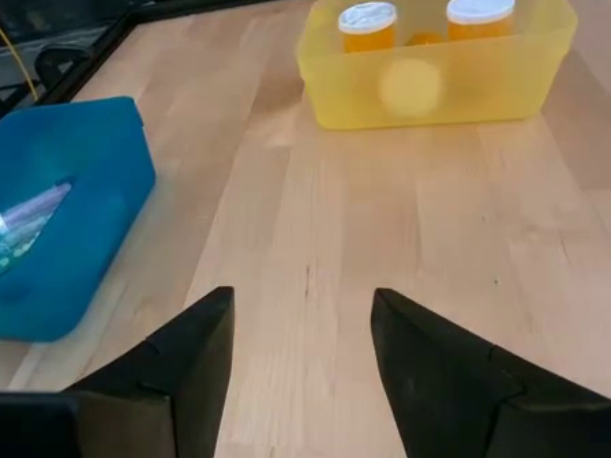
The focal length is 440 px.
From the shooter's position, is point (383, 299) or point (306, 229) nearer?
point (383, 299)

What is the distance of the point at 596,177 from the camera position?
11.42 inches

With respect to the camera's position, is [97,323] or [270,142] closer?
[97,323]

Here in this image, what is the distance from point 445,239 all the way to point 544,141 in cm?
11.8

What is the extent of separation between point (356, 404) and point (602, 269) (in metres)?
0.15

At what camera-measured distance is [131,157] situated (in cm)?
32.3

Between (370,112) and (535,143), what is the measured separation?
11.9 cm

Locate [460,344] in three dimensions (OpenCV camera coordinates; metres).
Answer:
(0.026, 0.020, 0.077)

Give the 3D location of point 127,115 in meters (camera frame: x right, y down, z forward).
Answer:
(-0.138, -0.088, 0.330)

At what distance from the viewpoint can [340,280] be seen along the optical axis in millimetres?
263

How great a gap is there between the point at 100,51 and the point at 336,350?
21.83 inches

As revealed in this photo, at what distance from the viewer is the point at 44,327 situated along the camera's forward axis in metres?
0.25

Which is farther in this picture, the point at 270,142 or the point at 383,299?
the point at 270,142

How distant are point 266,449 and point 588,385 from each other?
0.475ft

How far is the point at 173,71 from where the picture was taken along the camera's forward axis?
52.6 cm

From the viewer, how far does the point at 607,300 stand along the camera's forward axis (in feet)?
0.75

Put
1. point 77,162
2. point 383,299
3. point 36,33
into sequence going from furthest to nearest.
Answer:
1. point 36,33
2. point 77,162
3. point 383,299

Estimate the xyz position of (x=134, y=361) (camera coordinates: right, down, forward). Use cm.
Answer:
(-2.6, 2.1, 6.6)

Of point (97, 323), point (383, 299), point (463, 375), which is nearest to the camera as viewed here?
point (463, 375)

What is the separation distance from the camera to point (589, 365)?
208mm

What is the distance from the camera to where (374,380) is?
0.710 ft

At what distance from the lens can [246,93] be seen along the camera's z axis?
452 mm

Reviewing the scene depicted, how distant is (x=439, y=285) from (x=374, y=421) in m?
0.09
